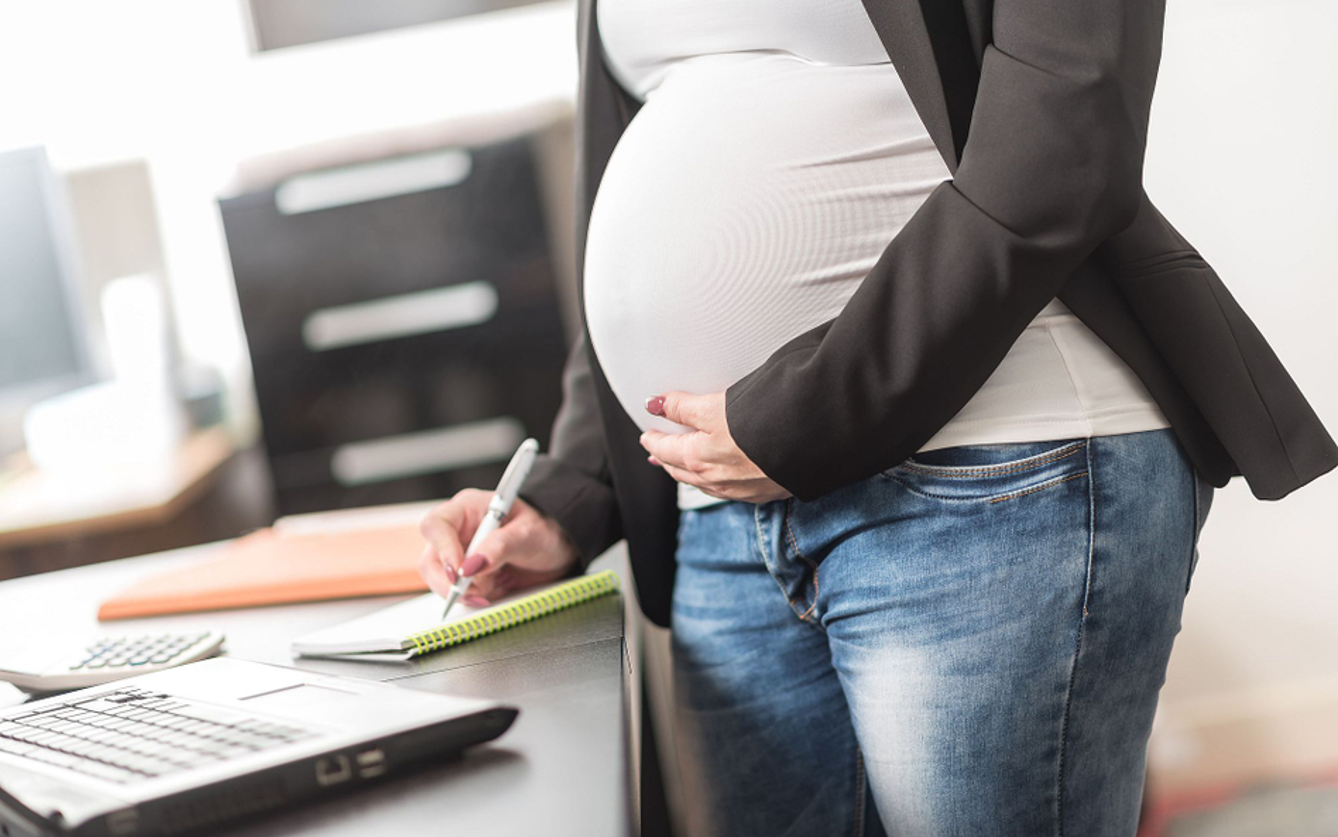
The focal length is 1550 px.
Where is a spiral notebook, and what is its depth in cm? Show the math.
Location: (434, 633)
Endpoints: (295, 652), (617, 585)
Size in the image = √((617 - 295)² + (652 - 585)²) = 329 px
True size ≈ 21.1 cm
Distance from the camera = focal length · true size / size in the image = 1550 · 21.1 / 329 = 99.4 cm
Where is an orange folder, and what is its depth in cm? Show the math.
Location: (281, 573)
Endpoints: (98, 610), (422, 548)
Size in the image = √((422 - 98)² + (610 - 548)²) = 330 px
True size ≈ 26.2 cm
Distance from the camera = focal length · true size / size in the image = 1550 · 26.2 / 330 = 123.1 cm
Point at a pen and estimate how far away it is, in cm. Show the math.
Location: (496, 510)
Endpoints: (442, 620), (532, 439)
Size in the image = √((532 - 442)² + (620 - 439)²) = 202 px
True size ≈ 13.8 cm
Distance from the camera = focal length · true size / size in the image = 1550 · 13.8 / 202 = 105.9 cm
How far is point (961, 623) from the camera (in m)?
0.881
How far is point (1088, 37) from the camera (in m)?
0.833
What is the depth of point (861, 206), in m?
0.918
